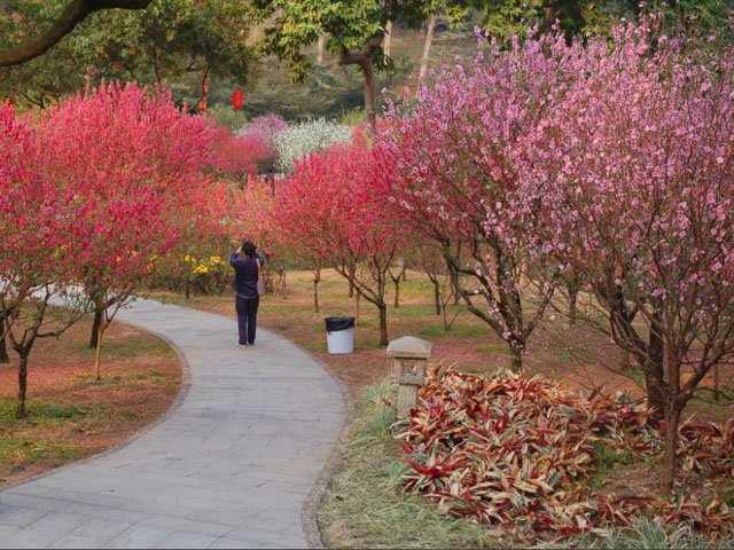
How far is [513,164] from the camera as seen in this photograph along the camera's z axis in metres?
7.75

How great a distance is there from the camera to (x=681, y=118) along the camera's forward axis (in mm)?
5562

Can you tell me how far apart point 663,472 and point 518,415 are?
1.79 m

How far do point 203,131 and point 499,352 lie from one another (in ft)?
30.6

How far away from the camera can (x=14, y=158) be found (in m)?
9.52

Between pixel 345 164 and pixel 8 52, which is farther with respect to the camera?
pixel 345 164

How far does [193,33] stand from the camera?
26250 millimetres

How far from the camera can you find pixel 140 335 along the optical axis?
15234 mm

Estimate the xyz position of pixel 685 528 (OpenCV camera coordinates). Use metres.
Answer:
(2.20, 1.76, 5.30)

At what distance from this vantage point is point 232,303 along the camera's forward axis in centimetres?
2052

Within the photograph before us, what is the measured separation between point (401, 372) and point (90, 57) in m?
22.0

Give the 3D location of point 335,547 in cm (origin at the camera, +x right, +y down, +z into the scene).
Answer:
(-21, 184, 518)

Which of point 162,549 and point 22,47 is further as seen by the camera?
point 22,47

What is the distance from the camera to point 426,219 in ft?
35.5

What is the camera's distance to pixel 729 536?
5.46 metres

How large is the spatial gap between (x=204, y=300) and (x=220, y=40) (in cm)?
1073

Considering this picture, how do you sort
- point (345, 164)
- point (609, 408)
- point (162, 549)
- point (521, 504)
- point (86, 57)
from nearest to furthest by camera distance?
point (162, 549) < point (521, 504) < point (609, 408) < point (345, 164) < point (86, 57)

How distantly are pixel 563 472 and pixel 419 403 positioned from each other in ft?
6.56

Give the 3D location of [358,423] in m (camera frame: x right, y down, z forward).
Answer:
(-0.09, 1.64, 8.45)

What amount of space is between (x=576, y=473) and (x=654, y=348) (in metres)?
2.65

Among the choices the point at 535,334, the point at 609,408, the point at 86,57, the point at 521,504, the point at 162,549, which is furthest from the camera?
the point at 86,57

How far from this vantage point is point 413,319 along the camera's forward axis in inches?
687
